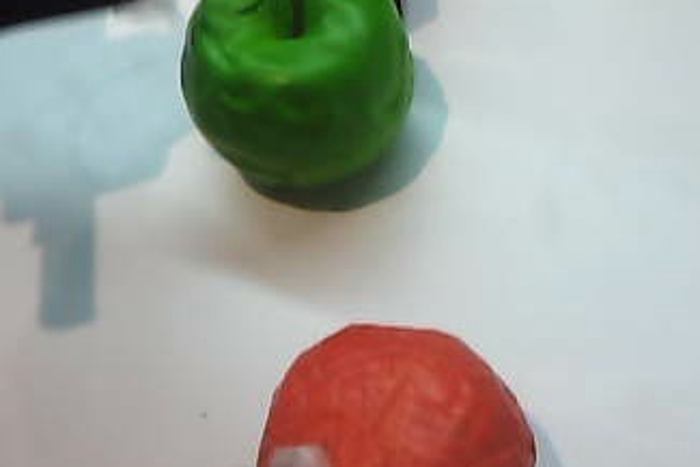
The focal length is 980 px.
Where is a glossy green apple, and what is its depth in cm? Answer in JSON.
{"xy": [294, 54], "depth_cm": 30.8}
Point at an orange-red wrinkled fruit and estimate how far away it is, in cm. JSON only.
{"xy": [423, 435], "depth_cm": 23.0}
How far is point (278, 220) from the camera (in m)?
0.35
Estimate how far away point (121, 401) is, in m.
0.32
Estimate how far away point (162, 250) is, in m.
0.35
